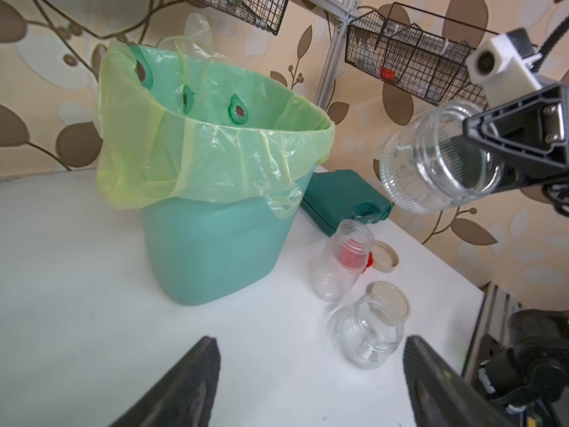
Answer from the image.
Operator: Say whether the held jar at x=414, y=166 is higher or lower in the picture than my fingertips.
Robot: higher
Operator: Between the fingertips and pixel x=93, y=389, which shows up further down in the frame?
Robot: pixel x=93, y=389
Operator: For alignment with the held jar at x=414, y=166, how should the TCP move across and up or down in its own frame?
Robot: right: 8.5 cm, up: 3.1 cm
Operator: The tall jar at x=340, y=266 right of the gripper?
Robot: yes
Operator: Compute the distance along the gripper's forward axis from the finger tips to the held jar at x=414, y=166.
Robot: 12.9 cm
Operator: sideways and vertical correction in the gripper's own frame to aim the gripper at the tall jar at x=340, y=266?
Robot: right: 4.5 cm, down: 15.4 cm
